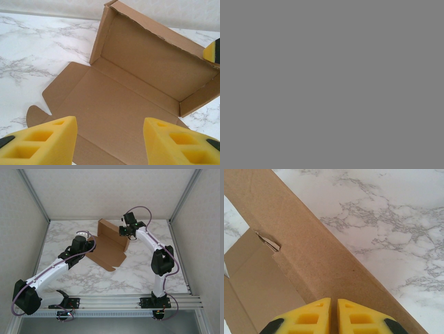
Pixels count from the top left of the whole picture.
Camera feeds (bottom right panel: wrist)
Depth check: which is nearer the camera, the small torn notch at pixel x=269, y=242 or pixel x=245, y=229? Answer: the small torn notch at pixel x=269, y=242
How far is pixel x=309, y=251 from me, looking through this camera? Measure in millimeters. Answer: about 107 mm
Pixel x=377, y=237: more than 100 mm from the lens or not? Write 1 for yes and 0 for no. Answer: 1
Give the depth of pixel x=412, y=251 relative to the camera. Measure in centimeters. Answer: about 23.0 cm
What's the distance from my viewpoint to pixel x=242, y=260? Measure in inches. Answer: about 12.2 in
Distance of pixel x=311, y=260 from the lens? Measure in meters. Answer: about 0.105 m
